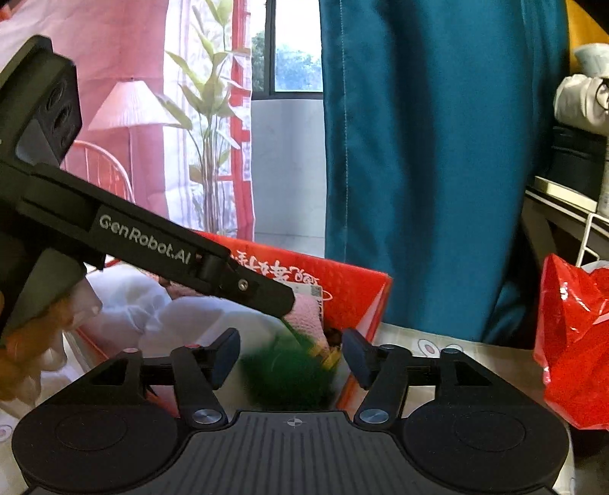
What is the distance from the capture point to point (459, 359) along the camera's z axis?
0.077m

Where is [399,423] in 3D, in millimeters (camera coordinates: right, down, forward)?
(24, 36, 54)

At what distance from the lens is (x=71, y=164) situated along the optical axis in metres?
0.455

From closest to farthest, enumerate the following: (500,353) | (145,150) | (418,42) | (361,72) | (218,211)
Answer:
(418,42), (361,72), (500,353), (145,150), (218,211)

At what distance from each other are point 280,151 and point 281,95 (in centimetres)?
42.1

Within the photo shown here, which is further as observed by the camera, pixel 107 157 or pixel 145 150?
pixel 145 150

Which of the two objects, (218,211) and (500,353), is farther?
(218,211)

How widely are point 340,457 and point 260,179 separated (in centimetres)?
206.0

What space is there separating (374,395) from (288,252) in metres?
0.267

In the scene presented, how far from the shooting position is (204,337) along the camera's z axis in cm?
18.4

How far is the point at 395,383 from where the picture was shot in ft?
0.230

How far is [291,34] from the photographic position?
1.554m

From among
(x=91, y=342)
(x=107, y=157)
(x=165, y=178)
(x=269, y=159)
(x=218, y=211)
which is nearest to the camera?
(x=91, y=342)

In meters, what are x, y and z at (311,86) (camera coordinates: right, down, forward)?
(0.140, -1.268, 1.720)

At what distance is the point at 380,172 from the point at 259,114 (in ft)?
5.681

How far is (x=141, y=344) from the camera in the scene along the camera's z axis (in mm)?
196

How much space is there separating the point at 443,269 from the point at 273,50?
2.039 metres

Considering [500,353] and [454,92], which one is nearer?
[454,92]

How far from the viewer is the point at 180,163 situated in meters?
0.738

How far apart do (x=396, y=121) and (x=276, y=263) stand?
0.237m

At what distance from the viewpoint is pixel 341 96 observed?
330mm

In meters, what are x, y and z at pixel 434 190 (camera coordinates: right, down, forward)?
(0.178, -0.095, 0.316)

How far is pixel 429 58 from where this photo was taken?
9.31 inches
